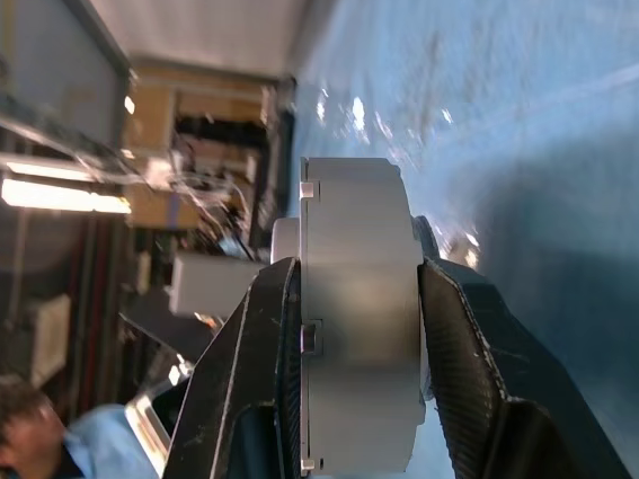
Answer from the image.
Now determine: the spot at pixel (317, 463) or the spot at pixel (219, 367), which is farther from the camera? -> the spot at pixel (317, 463)
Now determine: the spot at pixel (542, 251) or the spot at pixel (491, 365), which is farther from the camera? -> the spot at pixel (542, 251)
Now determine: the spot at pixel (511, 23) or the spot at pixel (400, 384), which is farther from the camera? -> the spot at pixel (511, 23)
